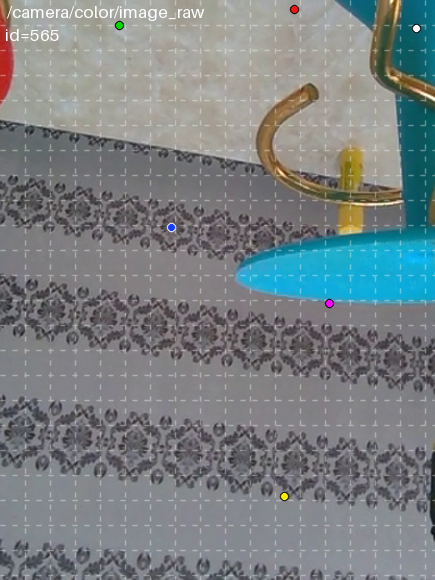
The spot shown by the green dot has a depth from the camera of 48.5 cm.
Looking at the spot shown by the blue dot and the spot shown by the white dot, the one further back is the spot shown by the blue dot.
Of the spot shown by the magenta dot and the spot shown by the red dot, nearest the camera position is the spot shown by the red dot.
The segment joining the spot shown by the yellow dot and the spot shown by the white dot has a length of 57.5 cm.
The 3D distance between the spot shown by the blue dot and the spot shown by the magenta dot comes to 22.5 cm.
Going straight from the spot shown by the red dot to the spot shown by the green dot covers 16.0 cm.
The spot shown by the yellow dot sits 61.1 cm from the camera.
